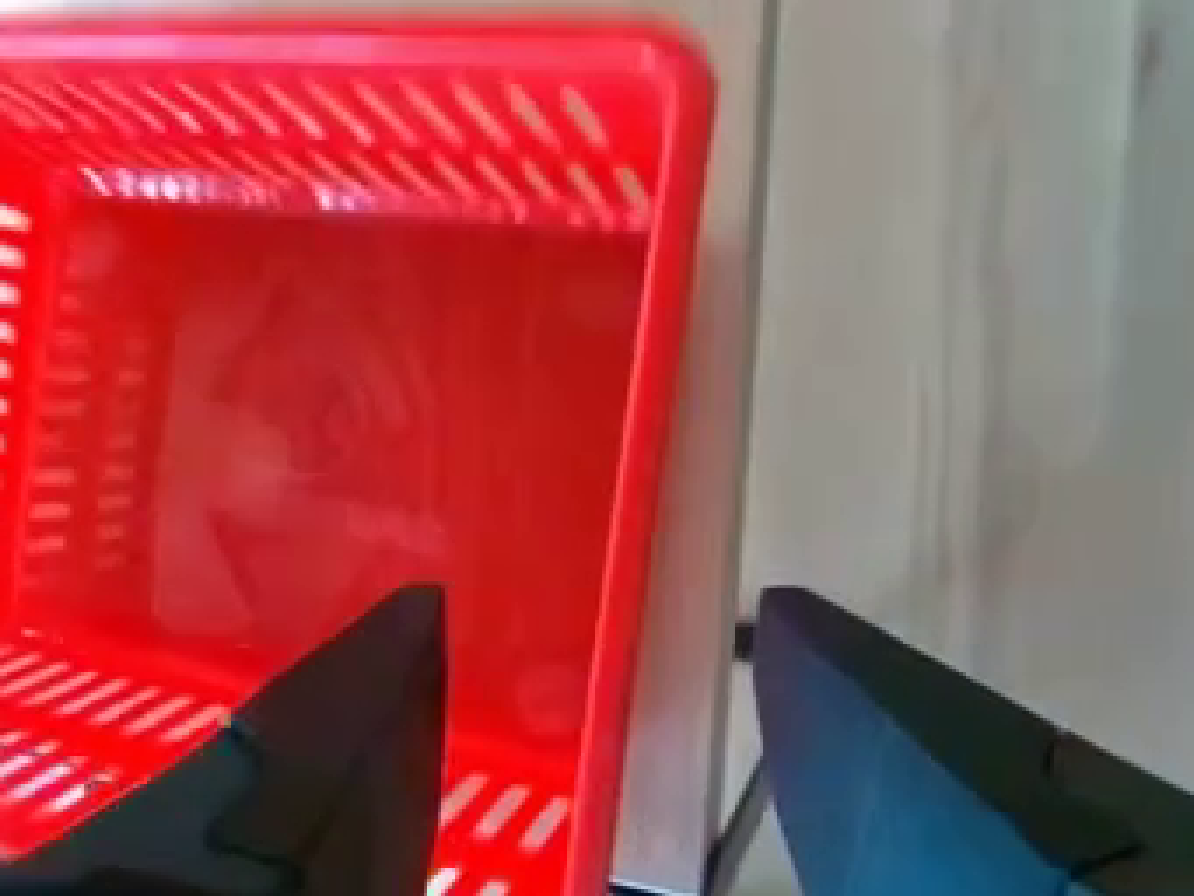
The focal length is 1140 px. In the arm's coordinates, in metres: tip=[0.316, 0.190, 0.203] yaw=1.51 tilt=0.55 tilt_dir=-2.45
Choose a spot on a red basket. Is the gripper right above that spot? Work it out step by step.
Red basket: at (204, 292)
Spot straight below the gripper: (868, 548)
Offset right in the image ≈ -0.098 m
Offset up in the image ≈ 0.051 m
Image right, in the arm's axes = (cos(yaw), sin(yaw)) = (cos(1.51), sin(1.51)) = (0.061, 0.998)
Image up, in the arm's axes = (-sin(yaw), cos(yaw)) = (-0.998, 0.061)
Move = offset right * image right + offset up * image up = -0.098 * (0.061, 0.998) + 0.051 * (-0.998, 0.061) = (-0.057, -0.095) m
New position = tip + move = (0.316, 0.190) + (-0.057, -0.095) = (0.259, 0.095) m
Length of the move = sqrt((-0.057)^2 + (-0.095)^2) = 0.111 m
Lined up (within 0.02 m)? 0.111 >= 0.02, so no
